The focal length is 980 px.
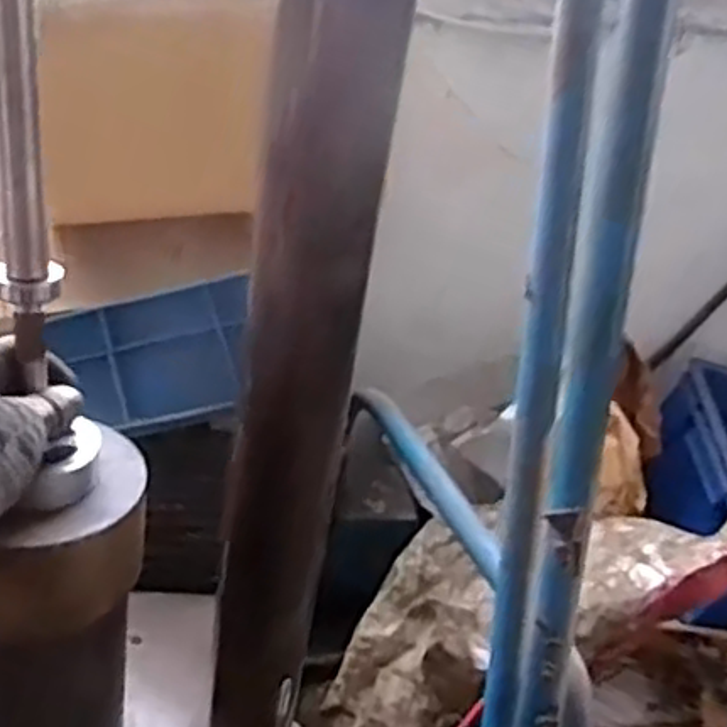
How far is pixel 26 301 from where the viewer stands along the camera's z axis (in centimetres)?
51.7

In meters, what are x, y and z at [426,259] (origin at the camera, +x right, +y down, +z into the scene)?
(0.067, -0.121, 1.212)

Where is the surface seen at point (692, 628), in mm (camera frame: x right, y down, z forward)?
(350, 292, 1129)

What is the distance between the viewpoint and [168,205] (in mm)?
919

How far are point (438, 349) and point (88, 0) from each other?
0.60 metres

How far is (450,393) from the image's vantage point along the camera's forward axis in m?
1.25

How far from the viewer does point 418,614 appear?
2.937 ft

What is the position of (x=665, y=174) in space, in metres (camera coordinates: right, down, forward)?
(0.335, -0.212, 1.230)

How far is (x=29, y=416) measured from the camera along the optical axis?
507 mm

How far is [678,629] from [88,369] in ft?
2.32

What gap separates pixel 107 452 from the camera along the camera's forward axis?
0.60 meters

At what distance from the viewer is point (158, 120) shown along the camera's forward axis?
0.90 meters

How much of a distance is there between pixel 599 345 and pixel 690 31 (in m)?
0.71

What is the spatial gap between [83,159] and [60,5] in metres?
0.13

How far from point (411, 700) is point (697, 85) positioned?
0.75m

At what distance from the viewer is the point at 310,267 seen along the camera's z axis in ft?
1.70

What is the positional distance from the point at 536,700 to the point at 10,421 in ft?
1.21

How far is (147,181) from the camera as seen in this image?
35.83 inches
